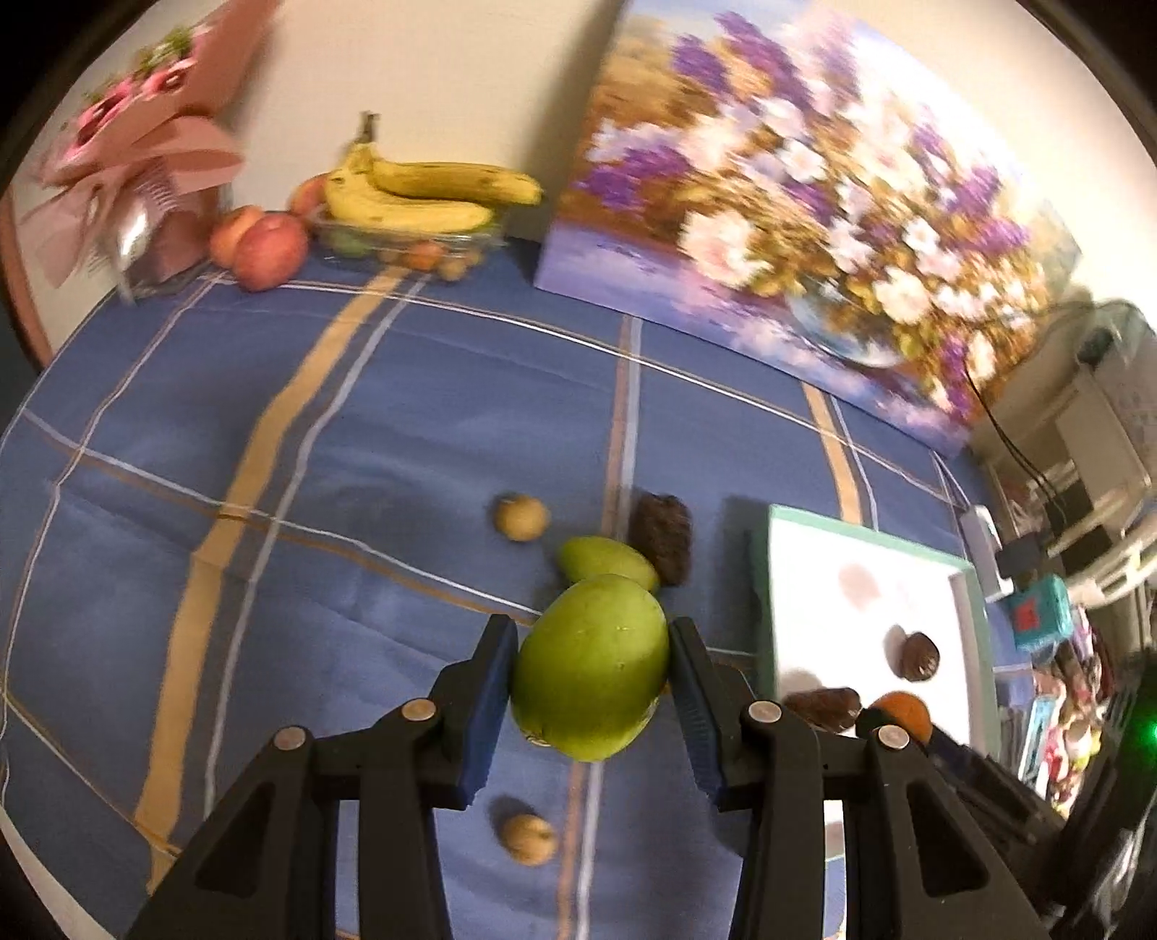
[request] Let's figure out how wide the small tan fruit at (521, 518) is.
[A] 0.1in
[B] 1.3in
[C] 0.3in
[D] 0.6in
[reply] [B] 1.3in
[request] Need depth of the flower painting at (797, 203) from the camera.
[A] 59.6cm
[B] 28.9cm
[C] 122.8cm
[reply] [B] 28.9cm
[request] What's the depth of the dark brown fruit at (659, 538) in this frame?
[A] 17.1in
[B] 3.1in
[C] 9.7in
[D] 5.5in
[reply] [C] 9.7in
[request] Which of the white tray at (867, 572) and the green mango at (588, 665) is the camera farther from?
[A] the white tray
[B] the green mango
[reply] [A] the white tray
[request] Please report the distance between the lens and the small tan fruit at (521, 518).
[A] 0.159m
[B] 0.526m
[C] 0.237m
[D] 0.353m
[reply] [C] 0.237m
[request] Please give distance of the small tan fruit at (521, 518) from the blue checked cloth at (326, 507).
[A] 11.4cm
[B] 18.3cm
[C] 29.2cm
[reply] [A] 11.4cm
